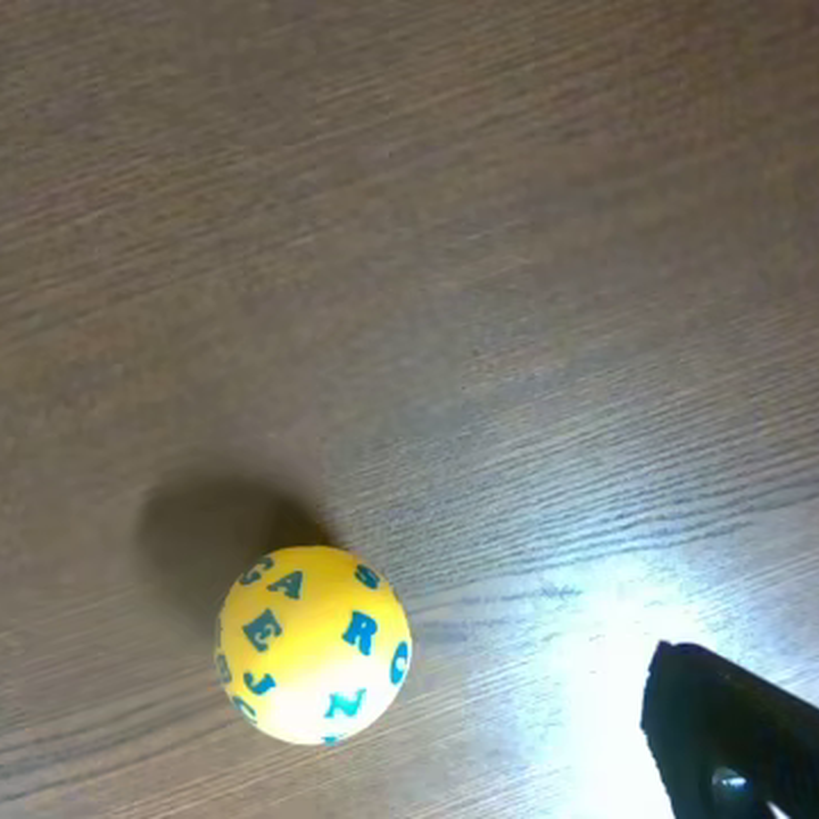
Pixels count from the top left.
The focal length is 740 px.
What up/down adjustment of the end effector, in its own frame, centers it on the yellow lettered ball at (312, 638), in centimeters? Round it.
9 down
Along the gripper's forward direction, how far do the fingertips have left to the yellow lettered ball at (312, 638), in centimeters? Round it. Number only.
11
